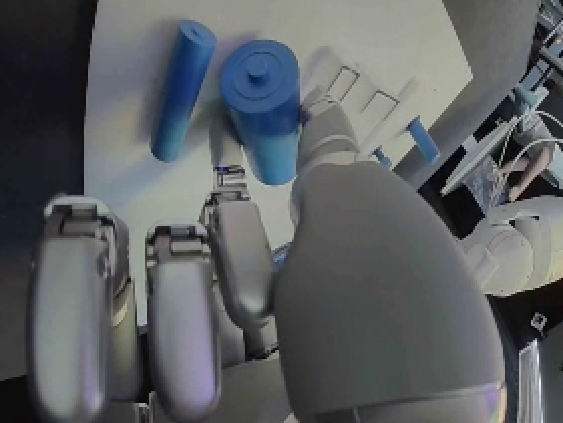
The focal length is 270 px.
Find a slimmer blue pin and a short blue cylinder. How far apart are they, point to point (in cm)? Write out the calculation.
Slimmer blue pin: at (181, 87), depth ≈ 9.0 cm
Short blue cylinder: at (266, 101), depth ≈ 10.4 cm
Difference in the image plane ≈ 3.0 cm
Depth difference = 10.4 − 9.0 = 1.4 cm
Distance = √(difference in the image plane² + depth difference²) = √(3.0² + 1.4²) = 3.3 cm
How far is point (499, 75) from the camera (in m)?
0.39
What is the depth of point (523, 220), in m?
0.34
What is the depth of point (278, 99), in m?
0.10
